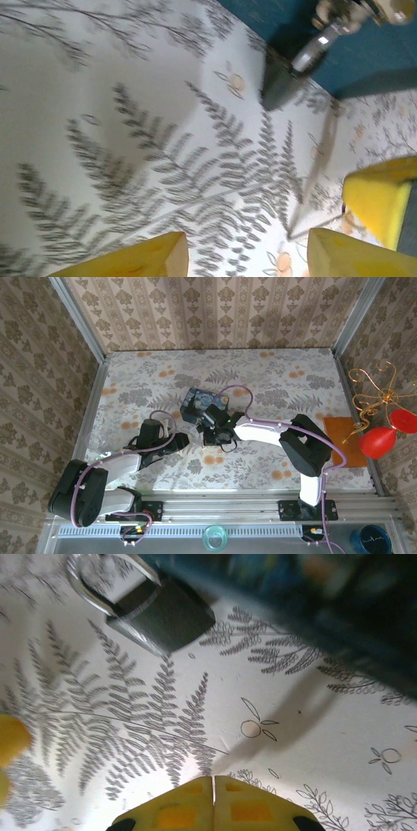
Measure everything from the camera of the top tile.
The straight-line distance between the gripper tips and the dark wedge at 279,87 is 72 mm.
